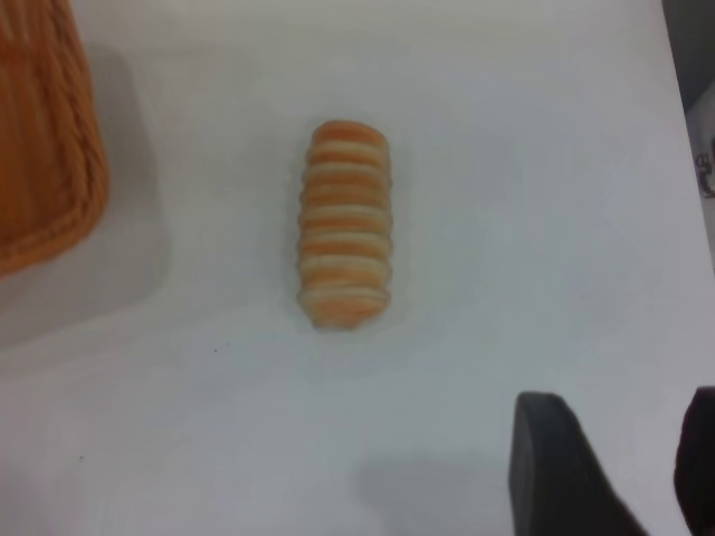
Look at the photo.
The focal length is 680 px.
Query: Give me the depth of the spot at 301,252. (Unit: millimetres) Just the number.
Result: 446
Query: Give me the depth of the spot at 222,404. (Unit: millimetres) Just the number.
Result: 441
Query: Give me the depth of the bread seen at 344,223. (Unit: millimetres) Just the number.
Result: 441
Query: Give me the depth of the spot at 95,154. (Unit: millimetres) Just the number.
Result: 390
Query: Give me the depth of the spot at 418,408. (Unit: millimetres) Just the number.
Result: 450
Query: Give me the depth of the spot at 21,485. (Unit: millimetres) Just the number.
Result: 420
